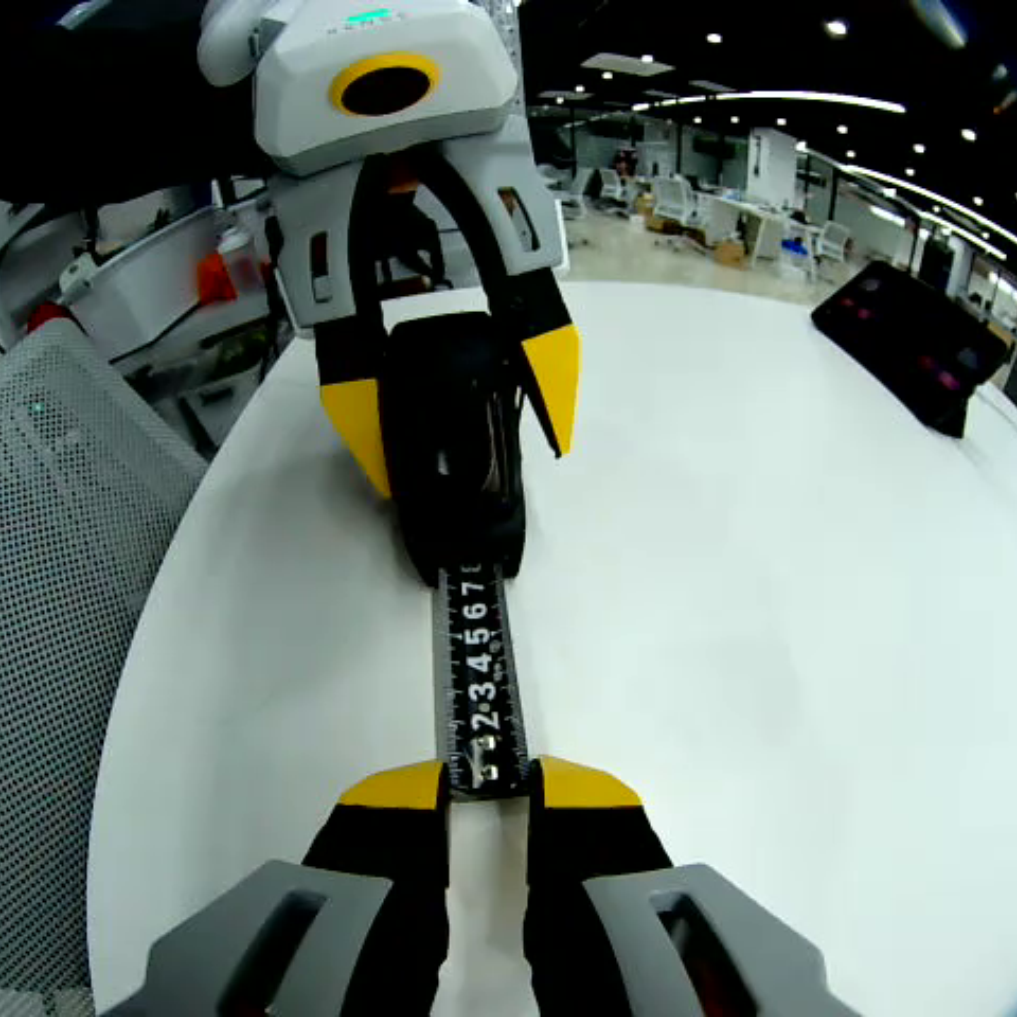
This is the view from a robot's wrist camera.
Looking at the tape measure at (482, 742), how wide is it?
0.023 meters

camera to the tape measure at (482, 742) distance pls
A) 0.119 meters
B) 0.228 meters
A)

